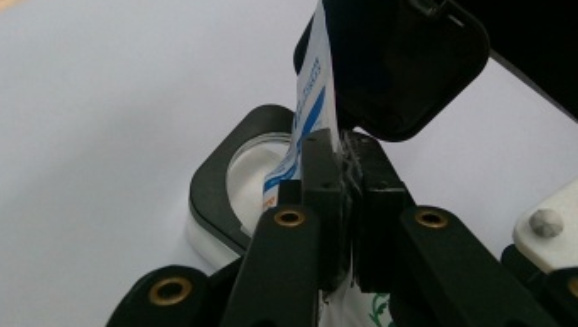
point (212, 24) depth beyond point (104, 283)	9.5 centimetres
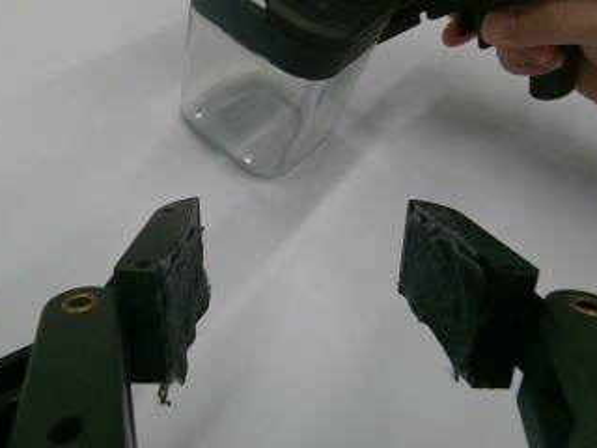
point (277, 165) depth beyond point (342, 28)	5.3 centimetres
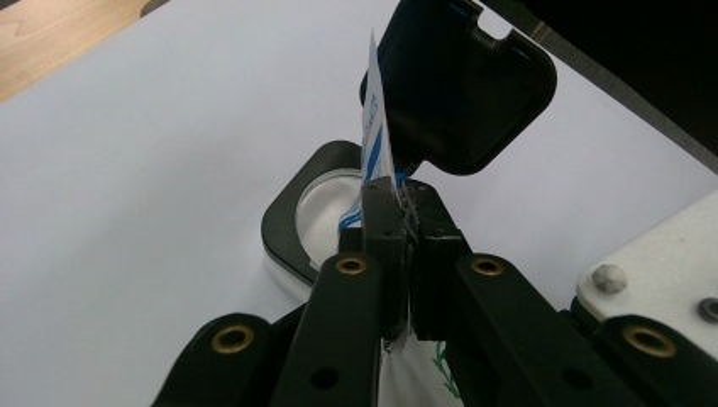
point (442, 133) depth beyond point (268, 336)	11.6 centimetres
